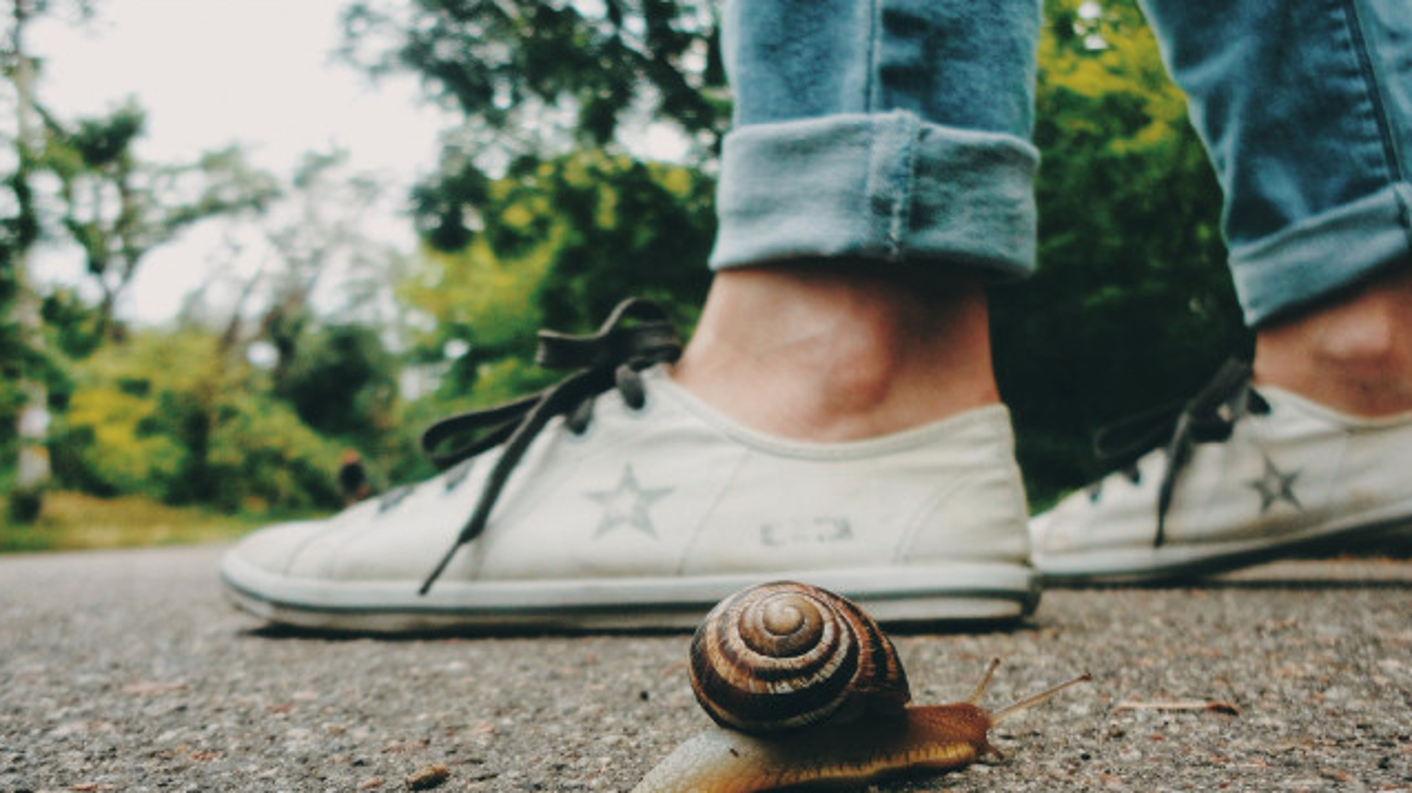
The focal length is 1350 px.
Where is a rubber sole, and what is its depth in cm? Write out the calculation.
Pixel: (615, 601)
Opposite edges: (236, 601), (1034, 594)
Span in pixels = √((1034 - 236)² + (601 - 594)²) = 798 px
Real span ≈ 26.9 cm
Depth = focal length × real span / span in pixels = 1350 × 26.9 / 798 = 45.5 cm
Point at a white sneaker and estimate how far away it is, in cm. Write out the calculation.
Pixel: (661, 528)
Opposite edges: (222, 561), (1020, 501)
Span in pixels = √((1020 - 222)² + (561 - 501)²) = 800 px
Real span ≈ 26.7 cm
Depth = focal length × real span / span in pixels = 1350 × 26.7 / 800 = 45.1 cm
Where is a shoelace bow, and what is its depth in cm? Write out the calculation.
Pixel: (559, 399)
Opposite edges: (420, 590), (663, 311)
Span in pixels = √((663 - 420)² + (590 - 311)²) = 370 px
Real span ≈ 13.1 cm
Depth = focal length × real span / span in pixels = 1350 × 13.1 / 370 = 47.8 cm
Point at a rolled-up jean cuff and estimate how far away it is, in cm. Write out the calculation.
Pixel: (876, 193)
Opposite edges: (719, 189), (1034, 202)
Span in pixels = √((1034 - 719)² + (202 - 189)²) = 315 px
Real span ≈ 9.5 cm
Depth = focal length × real span / span in pixels = 1350 × 9.5 / 315 = 40.7 cm
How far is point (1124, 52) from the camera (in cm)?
65.3
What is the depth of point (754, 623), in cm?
28.7
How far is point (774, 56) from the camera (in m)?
0.410
